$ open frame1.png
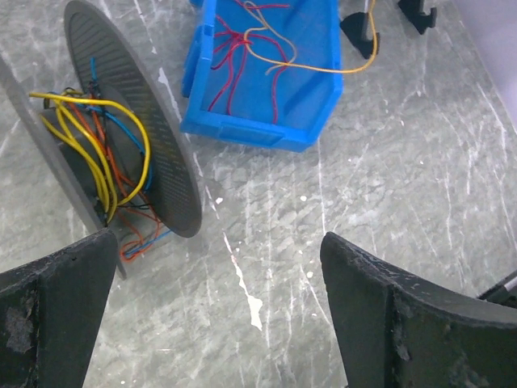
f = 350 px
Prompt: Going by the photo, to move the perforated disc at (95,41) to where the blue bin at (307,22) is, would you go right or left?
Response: right

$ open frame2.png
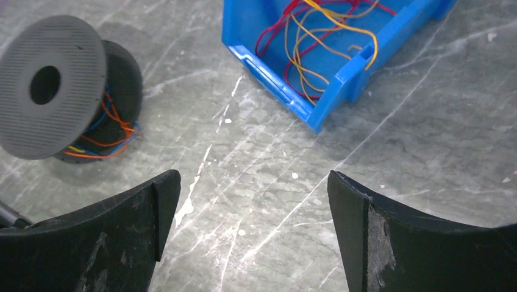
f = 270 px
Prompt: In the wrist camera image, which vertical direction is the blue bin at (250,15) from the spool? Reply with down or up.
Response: up

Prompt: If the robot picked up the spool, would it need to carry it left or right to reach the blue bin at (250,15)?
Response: right

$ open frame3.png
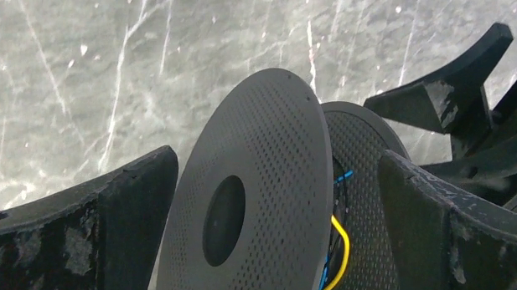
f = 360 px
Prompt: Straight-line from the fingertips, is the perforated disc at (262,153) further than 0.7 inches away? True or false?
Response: true

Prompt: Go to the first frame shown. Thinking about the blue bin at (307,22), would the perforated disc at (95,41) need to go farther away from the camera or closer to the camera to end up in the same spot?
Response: farther

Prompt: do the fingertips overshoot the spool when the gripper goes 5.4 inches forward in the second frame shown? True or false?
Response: false

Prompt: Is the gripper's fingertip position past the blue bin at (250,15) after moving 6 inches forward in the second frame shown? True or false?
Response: false

